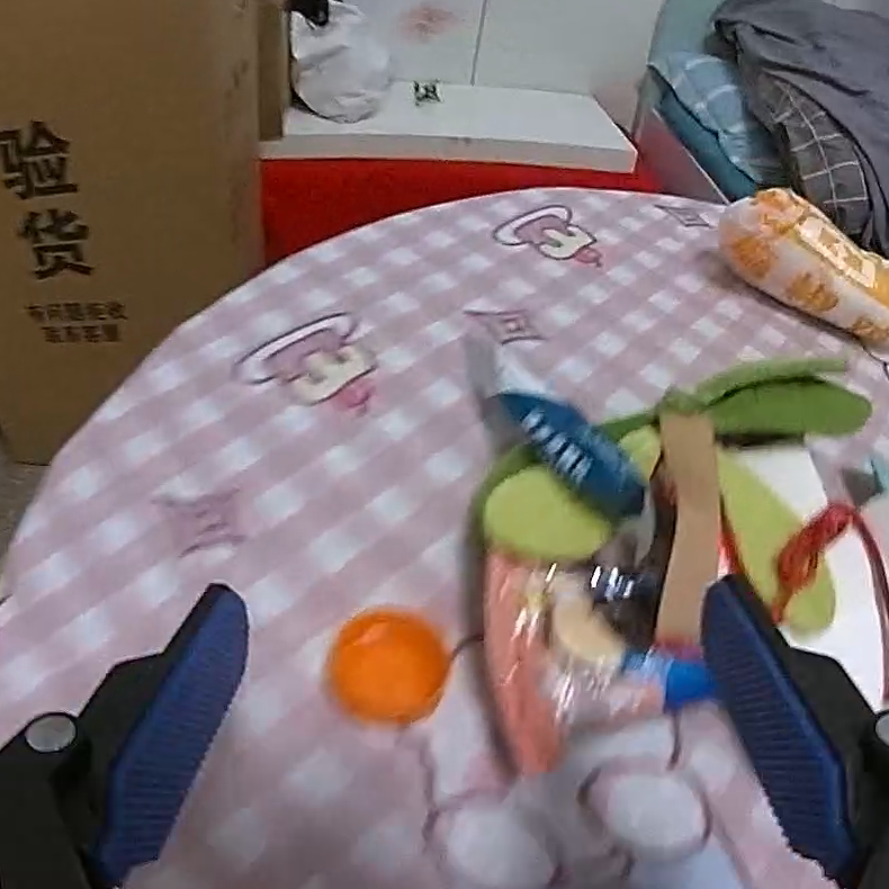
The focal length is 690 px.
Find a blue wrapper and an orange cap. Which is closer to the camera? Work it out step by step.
Blue wrapper: pixel (568, 445), depth ≈ 19.8 cm
Orange cap: pixel (385, 663), depth ≈ 16.4 cm
Comparison: 16.4 < 19.8
Answer: orange cap
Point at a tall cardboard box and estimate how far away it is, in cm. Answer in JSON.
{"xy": [72, 162], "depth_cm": 67.5}
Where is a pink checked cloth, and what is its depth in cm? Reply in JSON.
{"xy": [298, 511], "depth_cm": 20.5}
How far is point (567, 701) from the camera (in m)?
0.153
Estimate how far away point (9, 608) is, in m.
0.164
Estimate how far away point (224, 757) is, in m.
0.149
